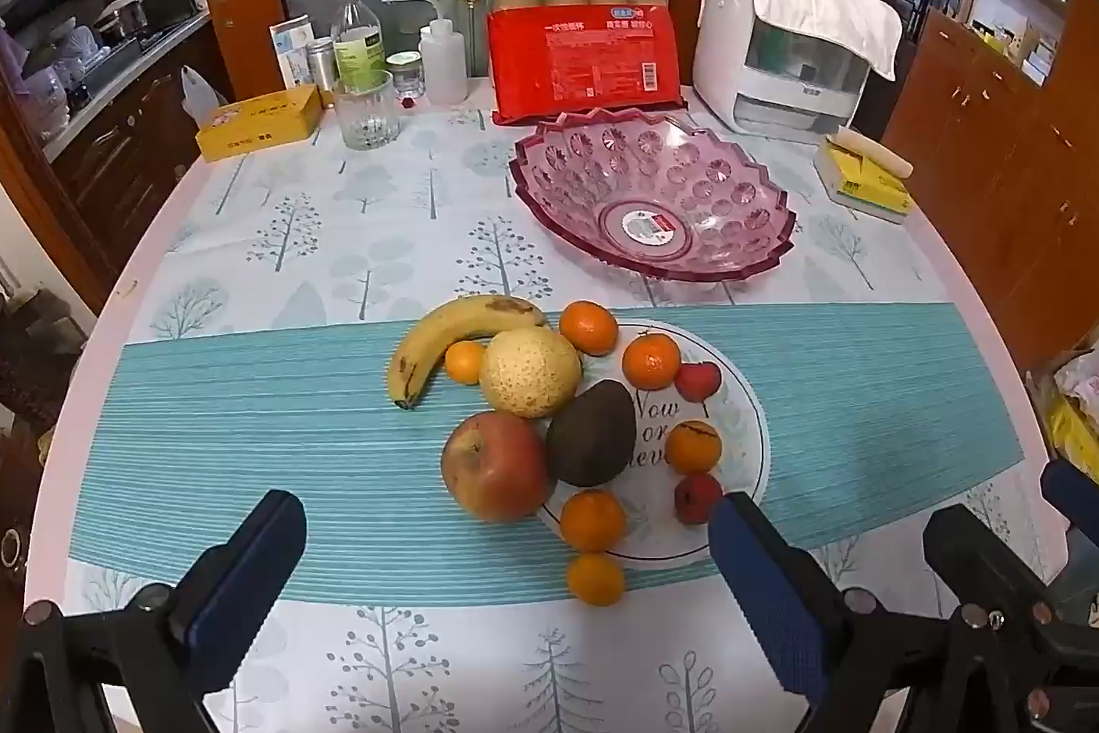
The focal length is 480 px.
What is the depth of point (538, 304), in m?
0.410
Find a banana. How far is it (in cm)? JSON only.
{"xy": [471, 314], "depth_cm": 36.6}
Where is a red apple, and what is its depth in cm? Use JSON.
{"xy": [493, 466], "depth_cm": 27.2}
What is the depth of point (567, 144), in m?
0.475
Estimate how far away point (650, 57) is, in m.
0.549
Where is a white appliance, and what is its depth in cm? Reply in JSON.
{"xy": [775, 82], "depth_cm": 49.9}
